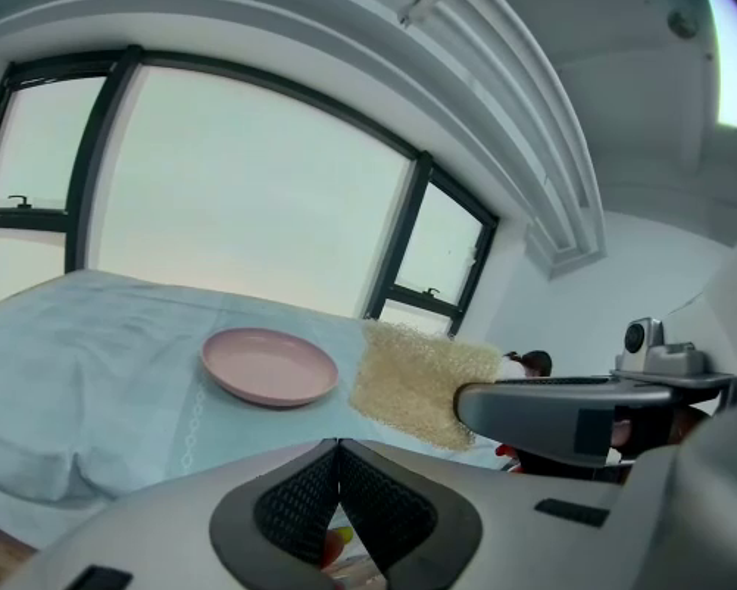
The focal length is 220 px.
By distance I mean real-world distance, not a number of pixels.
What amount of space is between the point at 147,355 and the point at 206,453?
0.22 metres

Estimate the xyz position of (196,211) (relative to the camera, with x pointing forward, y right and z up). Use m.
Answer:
(0.848, -0.787, 0.425)

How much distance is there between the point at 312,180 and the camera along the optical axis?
1086mm

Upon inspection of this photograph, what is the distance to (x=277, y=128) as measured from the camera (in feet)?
3.07

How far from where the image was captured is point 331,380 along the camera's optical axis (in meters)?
0.38

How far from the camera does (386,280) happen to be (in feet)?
4.42

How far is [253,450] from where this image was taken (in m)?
0.19

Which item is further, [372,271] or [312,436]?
[372,271]

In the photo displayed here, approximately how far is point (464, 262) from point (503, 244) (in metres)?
0.37

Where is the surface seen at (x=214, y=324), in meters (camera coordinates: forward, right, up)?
(0.451, -0.367, -0.062)

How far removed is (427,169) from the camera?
1.30 meters

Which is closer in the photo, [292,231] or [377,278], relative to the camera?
[292,231]

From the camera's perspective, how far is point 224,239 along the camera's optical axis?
0.94 meters

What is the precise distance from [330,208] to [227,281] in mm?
665

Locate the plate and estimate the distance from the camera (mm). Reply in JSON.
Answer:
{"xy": [269, 365], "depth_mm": 381}

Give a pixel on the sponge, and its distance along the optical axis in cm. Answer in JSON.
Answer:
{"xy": [419, 381], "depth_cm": 12.1}

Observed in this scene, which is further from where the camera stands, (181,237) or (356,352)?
(181,237)

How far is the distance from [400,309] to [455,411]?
1.45 metres

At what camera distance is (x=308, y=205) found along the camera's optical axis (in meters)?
1.11
